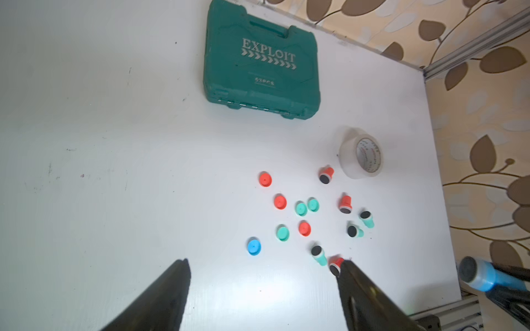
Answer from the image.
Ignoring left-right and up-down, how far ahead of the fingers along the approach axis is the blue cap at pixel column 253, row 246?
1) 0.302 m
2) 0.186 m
2) 0.186 m
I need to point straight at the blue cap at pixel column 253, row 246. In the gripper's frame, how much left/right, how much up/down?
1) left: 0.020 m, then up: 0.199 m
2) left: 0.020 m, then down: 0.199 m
2) left: 0.020 m, then down: 0.199 m
